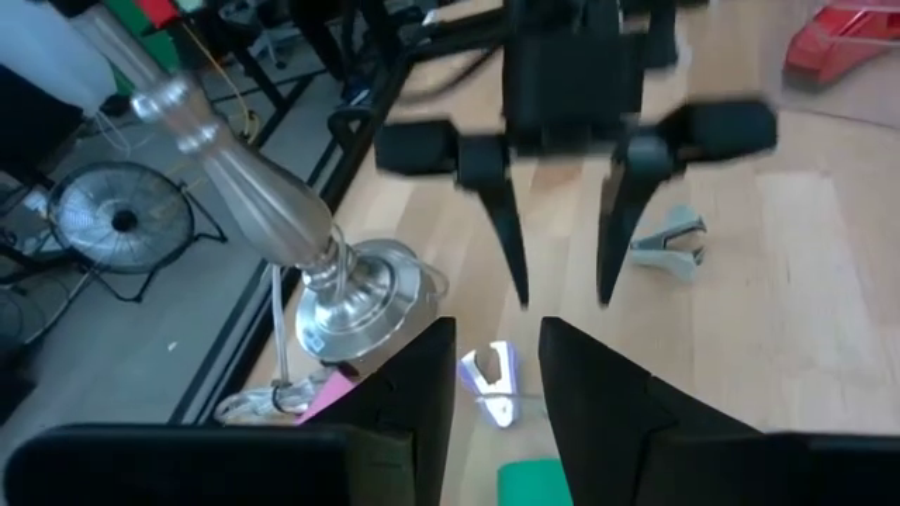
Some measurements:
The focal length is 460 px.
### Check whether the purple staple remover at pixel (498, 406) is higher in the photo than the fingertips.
no

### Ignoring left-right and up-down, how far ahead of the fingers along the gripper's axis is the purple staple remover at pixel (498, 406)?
17.2 centimetres

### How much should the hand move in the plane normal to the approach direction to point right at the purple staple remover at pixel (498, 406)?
right by 2.1 centimetres, down by 15.5 centimetres

